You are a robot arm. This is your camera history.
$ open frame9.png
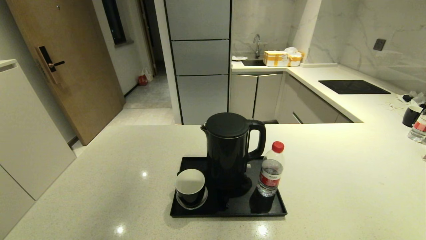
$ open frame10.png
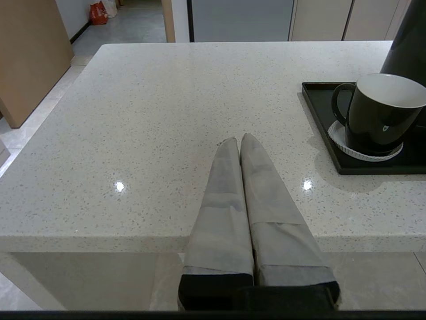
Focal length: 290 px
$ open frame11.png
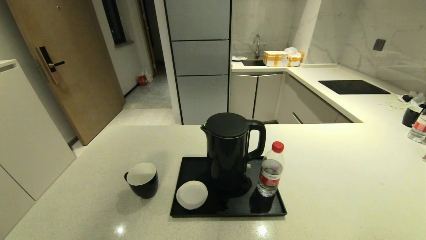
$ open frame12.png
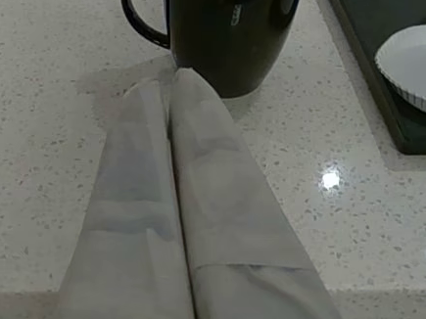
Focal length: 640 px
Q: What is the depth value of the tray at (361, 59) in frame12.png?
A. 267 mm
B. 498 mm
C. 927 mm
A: B
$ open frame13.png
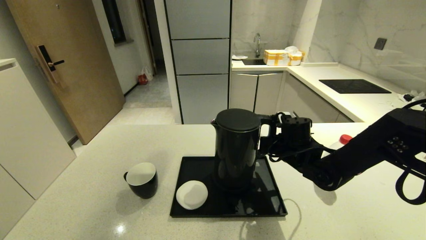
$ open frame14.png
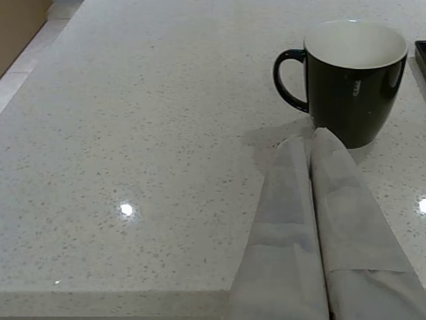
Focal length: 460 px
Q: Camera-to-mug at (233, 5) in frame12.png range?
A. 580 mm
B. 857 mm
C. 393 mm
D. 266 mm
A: C
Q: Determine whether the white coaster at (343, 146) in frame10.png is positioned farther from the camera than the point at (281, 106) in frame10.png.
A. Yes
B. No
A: B
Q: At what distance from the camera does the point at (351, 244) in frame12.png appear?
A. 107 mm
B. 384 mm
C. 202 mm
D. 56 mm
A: B
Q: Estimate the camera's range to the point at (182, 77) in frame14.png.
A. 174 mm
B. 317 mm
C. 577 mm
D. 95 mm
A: C
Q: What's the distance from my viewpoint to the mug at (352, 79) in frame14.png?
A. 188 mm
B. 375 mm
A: B
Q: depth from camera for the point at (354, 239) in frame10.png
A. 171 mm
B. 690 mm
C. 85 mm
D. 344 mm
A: D
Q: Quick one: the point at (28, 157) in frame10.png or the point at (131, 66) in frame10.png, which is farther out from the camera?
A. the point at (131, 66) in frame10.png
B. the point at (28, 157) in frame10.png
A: A
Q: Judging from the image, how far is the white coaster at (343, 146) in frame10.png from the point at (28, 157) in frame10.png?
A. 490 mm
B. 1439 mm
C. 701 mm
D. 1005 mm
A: A
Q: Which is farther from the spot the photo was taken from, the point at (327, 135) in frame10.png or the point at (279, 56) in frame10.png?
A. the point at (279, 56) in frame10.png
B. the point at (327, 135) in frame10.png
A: A
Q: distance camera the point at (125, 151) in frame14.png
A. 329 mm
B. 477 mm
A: B
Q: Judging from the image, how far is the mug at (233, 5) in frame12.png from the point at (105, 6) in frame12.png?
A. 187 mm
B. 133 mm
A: A
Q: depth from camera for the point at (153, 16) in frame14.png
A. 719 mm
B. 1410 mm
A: A
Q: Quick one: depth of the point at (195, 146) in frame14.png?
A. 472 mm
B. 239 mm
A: A
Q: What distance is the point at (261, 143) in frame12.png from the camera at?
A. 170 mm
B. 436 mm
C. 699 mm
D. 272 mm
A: B
